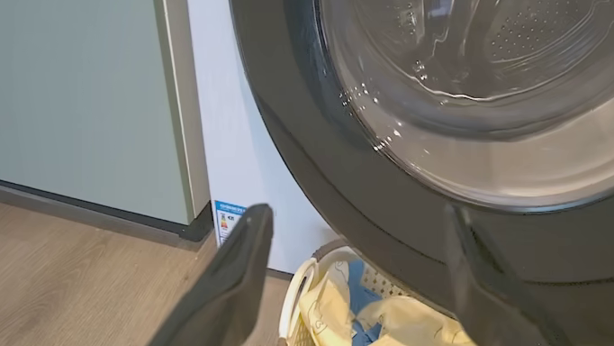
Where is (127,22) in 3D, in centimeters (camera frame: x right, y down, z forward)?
(-19.6, -16.5, 50.4)

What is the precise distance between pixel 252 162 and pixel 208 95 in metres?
0.100

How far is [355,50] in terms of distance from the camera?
1.465 ft

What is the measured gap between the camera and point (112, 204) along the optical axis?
71.5 centimetres

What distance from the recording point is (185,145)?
595mm

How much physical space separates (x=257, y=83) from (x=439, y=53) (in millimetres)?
186

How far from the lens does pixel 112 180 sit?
0.680 m

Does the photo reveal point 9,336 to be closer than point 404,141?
No

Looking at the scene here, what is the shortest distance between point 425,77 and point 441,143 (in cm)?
8.0

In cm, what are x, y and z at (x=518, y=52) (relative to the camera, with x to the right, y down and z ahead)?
(20.1, -11.4, 40.1)

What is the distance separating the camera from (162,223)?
74.2 centimetres

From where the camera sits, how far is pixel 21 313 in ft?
2.250

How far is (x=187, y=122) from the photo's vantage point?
57.4 centimetres

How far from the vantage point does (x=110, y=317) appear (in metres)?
0.675

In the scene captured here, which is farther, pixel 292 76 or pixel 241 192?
pixel 241 192

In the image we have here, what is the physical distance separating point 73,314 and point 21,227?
23.6cm

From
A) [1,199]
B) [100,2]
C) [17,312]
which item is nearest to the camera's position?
[100,2]

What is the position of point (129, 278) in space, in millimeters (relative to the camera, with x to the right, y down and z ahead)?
(-274, 165, 729)

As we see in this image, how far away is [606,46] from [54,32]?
0.594 meters

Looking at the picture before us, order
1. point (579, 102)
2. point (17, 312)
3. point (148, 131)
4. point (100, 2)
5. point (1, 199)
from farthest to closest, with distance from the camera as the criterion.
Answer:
point (1, 199) → point (17, 312) → point (148, 131) → point (100, 2) → point (579, 102)

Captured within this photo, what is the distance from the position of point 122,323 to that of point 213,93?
0.370 metres

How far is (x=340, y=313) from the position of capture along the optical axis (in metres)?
0.537

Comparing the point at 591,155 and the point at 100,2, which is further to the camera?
the point at 100,2
